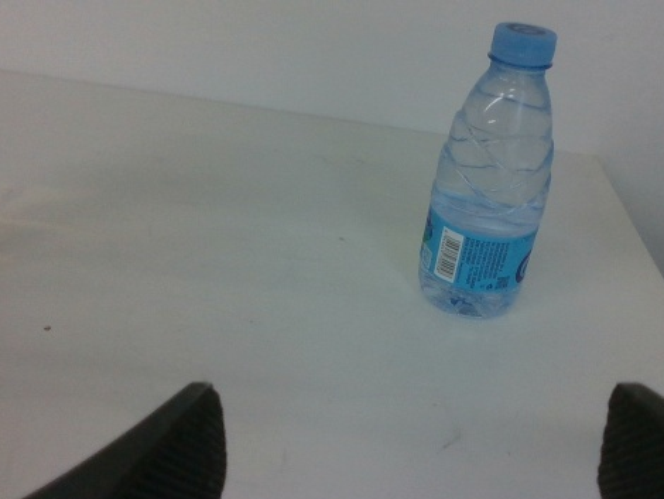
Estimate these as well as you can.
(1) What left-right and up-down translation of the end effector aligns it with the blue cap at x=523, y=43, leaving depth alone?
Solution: 0.059 meters right, 0.059 meters up.
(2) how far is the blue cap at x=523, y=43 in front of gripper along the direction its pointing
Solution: 0.222 meters.
